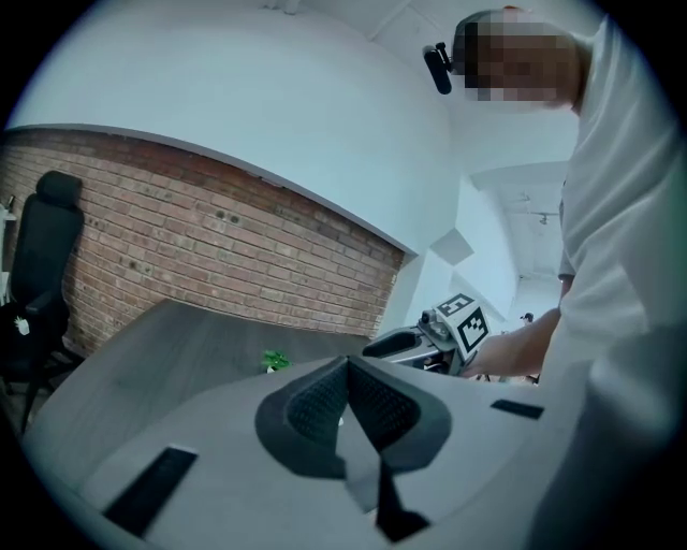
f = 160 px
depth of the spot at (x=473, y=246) The camera is 1023 mm from the spot at (x=473, y=246).
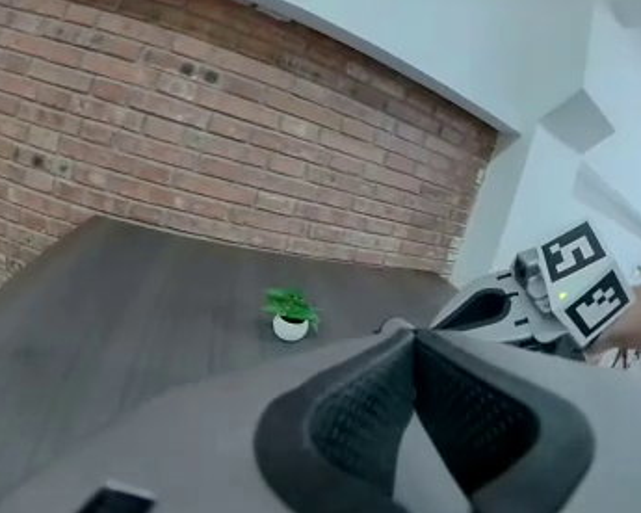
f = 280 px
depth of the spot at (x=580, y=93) The camera is 584 mm from the spot at (x=580, y=93).
